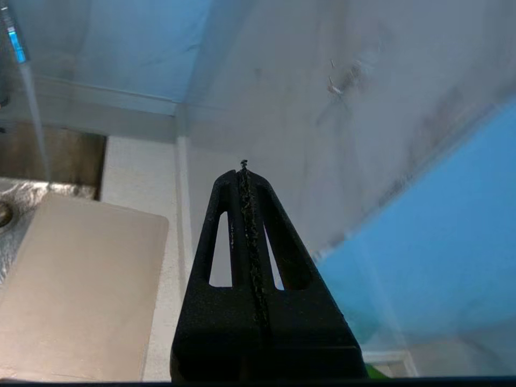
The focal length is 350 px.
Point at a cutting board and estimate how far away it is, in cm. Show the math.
Position in the image: (66, 329)
Endpoints: (2, 286), (152, 315)
Span in the image = sqrt((152 - 2)^2 + (315 - 286)^2) = 153 px
True span ≈ 24.0 cm
Depth = focal length * true span / span in the image = 350 * 24.0 / 153 = 54.9 cm
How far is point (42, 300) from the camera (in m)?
0.541
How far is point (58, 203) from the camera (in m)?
0.644
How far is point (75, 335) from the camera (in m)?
0.525
